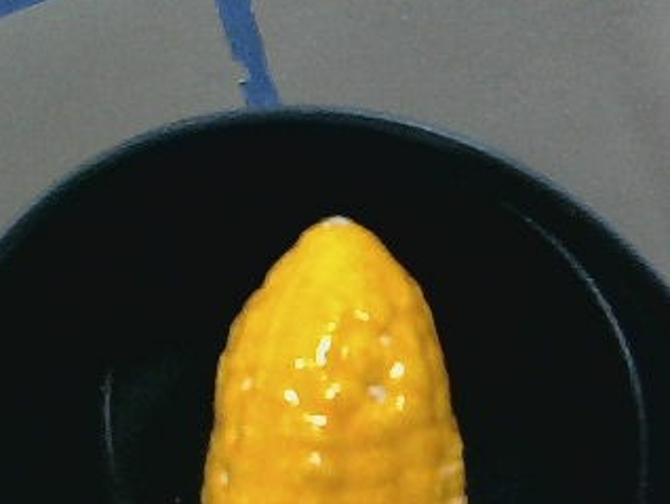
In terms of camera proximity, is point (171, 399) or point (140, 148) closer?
point (140, 148)

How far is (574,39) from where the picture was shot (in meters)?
0.264

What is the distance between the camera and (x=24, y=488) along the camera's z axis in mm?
261

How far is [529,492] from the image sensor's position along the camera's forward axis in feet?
0.910

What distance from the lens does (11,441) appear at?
0.257 meters

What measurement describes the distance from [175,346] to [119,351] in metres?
0.017

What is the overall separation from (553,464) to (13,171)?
180 millimetres

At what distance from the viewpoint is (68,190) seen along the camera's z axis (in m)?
0.215

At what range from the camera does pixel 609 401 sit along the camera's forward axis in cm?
27.0

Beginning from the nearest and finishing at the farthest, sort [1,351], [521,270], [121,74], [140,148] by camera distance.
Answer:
[140,148] → [1,351] → [521,270] → [121,74]

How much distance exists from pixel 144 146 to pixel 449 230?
0.311 ft

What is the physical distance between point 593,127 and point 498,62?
0.100 feet

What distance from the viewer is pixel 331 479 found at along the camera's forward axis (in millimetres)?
190

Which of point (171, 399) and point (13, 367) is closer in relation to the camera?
point (13, 367)

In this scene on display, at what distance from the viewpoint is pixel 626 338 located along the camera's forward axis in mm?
266

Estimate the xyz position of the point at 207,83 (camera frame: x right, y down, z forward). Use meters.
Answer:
(-0.037, -0.050, 0.283)

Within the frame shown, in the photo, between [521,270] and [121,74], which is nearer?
[521,270]

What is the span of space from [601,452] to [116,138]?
0.163 meters

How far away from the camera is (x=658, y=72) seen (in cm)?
26.2

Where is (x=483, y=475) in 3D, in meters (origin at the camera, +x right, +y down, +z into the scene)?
(0.041, 0.061, 0.280)

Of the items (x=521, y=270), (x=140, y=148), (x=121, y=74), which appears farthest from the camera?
(x=121, y=74)

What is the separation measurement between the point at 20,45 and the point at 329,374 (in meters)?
0.164

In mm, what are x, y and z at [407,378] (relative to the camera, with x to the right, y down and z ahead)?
(14, 25, 196)
